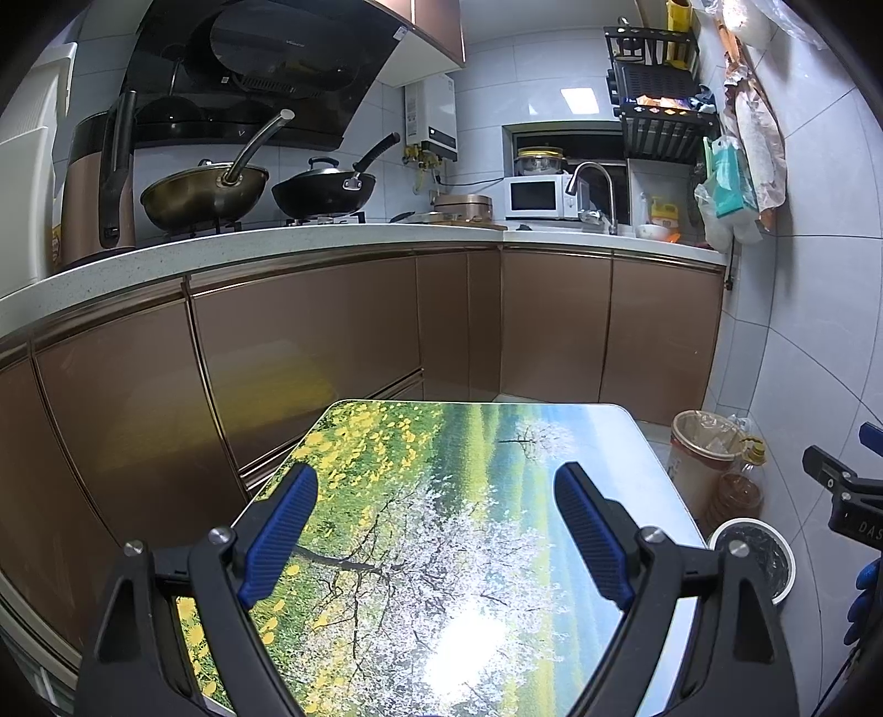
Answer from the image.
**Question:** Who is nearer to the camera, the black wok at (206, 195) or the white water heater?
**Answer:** The black wok.

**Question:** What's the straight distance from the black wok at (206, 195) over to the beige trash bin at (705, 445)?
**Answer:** 1471 millimeters.

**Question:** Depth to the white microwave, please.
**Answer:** 1588 millimeters.

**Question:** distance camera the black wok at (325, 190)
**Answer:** 782 millimeters.

